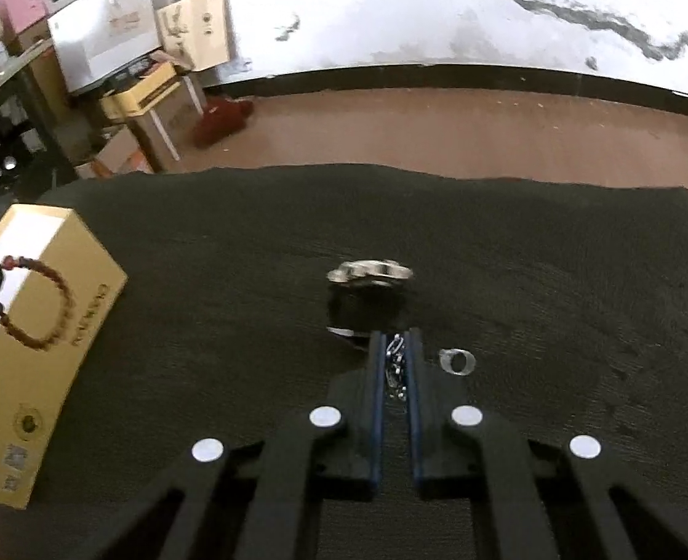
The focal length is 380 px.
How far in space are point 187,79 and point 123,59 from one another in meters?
0.310

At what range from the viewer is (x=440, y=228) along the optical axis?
12.74 inches

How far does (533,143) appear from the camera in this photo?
102.5cm

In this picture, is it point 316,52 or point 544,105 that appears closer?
point 544,105

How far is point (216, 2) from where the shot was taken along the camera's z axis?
118.1cm

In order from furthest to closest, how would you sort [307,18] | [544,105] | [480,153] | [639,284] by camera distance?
[307,18] → [544,105] → [480,153] → [639,284]

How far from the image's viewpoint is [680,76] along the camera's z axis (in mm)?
840

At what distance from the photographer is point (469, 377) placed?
0.790 feet

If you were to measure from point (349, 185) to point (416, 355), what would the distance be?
0.307 metres

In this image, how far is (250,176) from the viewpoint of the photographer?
44.2 cm

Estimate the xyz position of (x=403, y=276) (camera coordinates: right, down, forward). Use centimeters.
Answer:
(4.1, -0.2, 25.7)

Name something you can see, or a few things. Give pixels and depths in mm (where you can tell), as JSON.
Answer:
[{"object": "silver chain", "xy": [395, 368]}, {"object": "small silver ring", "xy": [456, 362]}, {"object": "open yellow box", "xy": [86, 334], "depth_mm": 326}]

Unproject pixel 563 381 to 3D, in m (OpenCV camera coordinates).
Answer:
(0.147, 0.073, 0.219)

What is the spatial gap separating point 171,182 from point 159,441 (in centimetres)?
35.6

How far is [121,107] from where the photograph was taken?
1174 mm

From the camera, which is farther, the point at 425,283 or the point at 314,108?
the point at 314,108

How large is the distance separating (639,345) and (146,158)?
1595 mm

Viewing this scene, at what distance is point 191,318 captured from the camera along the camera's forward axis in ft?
1.076
